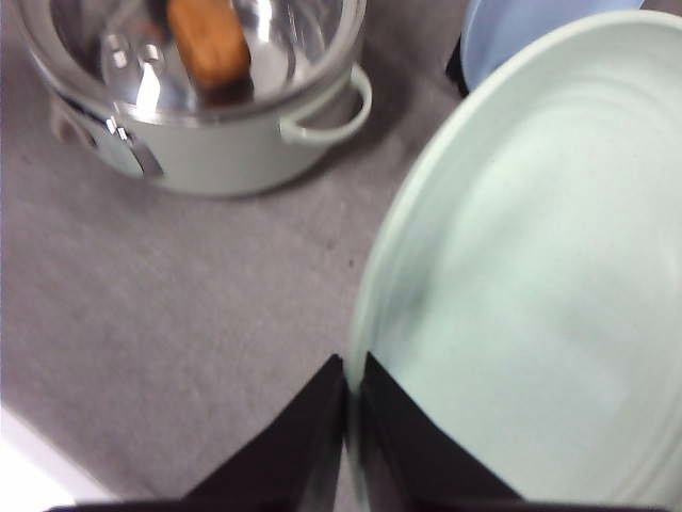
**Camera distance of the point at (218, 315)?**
Roughly 39.9 centimeters.

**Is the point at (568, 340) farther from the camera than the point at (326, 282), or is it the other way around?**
The point at (326, 282).

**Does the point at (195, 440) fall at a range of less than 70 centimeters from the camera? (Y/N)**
Y.

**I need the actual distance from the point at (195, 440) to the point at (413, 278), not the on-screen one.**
Roughly 30.0 centimeters.

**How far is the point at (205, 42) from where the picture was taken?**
Roughly 36.6 centimeters.

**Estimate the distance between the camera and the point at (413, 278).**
Roughly 14.2 centimeters.

